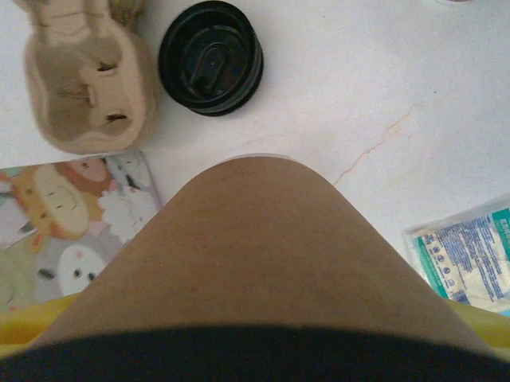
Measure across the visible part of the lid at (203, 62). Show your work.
Real size: about 8.9 cm
Edges: (162, 83), (256, 36)
Apparent size = sqrt((256 - 162)^2 + (83 - 36)^2) = 105 px
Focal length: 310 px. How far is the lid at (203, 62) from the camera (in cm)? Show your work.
Depth = focal length * real size / apparent size = 310 * 8.9 / 105 = 26.3 cm
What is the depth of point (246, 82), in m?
0.253
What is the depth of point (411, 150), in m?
0.281
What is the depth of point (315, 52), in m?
0.283
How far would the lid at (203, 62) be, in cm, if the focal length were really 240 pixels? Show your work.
Depth = focal length * real size / apparent size = 240 * 8.9 / 105 = 20.3 cm
